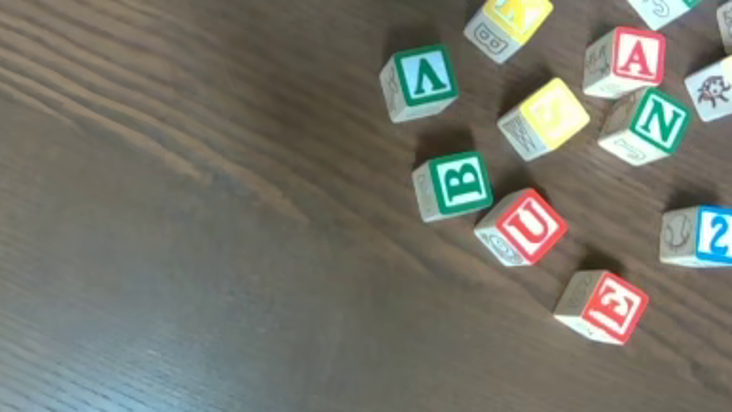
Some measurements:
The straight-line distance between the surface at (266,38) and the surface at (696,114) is 10 inches.
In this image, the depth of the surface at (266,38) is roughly 14 inches.
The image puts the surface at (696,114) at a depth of 16 inches.
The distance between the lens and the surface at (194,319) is 13 inches.
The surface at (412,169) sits 14 inches from the camera.
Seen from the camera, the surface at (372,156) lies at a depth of 14 inches.
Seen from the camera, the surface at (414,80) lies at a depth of 13 inches.
